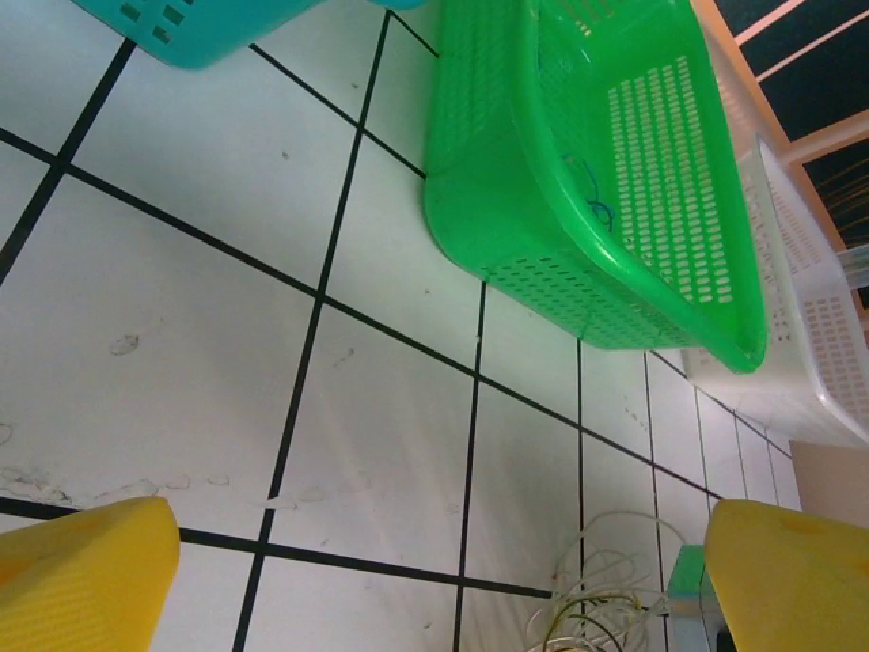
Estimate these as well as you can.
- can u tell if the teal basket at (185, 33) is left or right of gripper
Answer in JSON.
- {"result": "left"}
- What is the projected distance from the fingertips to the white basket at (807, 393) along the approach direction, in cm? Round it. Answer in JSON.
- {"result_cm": 27}
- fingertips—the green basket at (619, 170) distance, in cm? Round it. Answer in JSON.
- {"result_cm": 43}
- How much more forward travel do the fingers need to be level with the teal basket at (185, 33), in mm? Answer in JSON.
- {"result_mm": 138}
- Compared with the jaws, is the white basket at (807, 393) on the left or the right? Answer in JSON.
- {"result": "right"}
